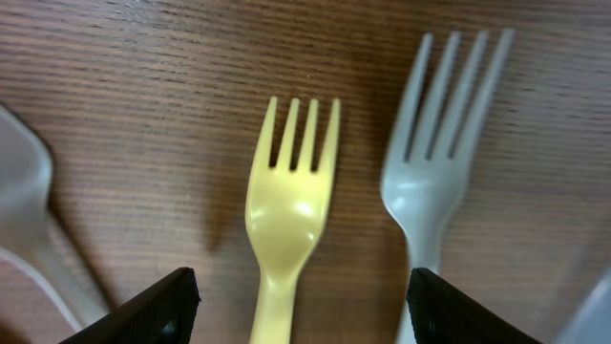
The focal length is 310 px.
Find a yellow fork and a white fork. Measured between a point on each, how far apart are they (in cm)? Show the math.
Yellow fork: at (290, 210), depth ≈ 9.5 cm
White fork: at (449, 143), depth ≈ 9.5 cm
Gap in the image plane ≈ 5.3 cm
Depth gap = 9.5 - 9.5 = 0.0 cm
Total distance = √(gap in the image plane² + depth gap²) = √(5.3² + 0.0²) = 5.3 cm
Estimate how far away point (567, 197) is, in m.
0.11
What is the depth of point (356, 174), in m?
0.10
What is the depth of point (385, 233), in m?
0.11
